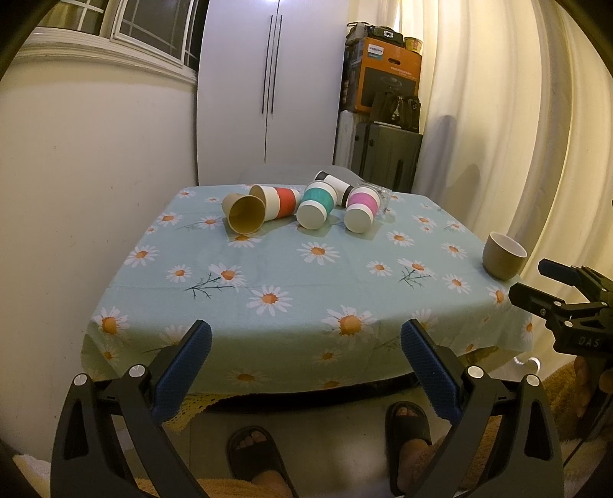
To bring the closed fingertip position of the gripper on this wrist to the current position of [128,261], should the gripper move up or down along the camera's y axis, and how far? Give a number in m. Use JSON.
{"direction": "up", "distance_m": 0.027}

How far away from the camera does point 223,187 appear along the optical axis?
24.38 inches

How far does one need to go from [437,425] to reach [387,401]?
178mm

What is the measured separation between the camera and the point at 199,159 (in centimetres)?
147.8

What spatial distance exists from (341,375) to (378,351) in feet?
0.222

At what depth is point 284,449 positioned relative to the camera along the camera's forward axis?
42.7 centimetres

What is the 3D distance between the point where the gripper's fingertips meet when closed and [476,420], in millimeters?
102

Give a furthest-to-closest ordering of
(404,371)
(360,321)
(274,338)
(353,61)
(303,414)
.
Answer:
1. (353,61)
2. (303,414)
3. (404,371)
4. (360,321)
5. (274,338)

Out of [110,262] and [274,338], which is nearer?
[274,338]

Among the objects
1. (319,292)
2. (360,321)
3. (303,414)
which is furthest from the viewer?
(303,414)

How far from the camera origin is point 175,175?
1.180 m

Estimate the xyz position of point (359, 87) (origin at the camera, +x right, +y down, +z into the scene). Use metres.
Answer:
(0.313, -1.035, 1.151)

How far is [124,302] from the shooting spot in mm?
243

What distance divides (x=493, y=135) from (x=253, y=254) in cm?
114.9

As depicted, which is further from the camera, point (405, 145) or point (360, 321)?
point (405, 145)

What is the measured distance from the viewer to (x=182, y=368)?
77mm

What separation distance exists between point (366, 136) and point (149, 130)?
1158 millimetres

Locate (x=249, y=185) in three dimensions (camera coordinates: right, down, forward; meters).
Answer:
(-0.161, -0.197, 0.625)

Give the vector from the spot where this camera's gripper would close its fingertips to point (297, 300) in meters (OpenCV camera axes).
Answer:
(-0.013, 0.019, 0.161)

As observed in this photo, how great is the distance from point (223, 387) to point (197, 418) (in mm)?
331

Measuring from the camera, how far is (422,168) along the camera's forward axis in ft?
3.879

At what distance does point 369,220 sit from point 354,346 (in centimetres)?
24.4

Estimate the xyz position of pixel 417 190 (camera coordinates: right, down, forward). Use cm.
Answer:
(64.4, -39.1, 125.6)

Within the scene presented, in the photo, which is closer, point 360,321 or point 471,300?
point 360,321

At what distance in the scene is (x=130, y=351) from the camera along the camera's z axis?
21.9cm

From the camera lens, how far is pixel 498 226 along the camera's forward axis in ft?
2.616

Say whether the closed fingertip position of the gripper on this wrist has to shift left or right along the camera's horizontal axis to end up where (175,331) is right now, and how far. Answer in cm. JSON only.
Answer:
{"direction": "left", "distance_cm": 15.0}
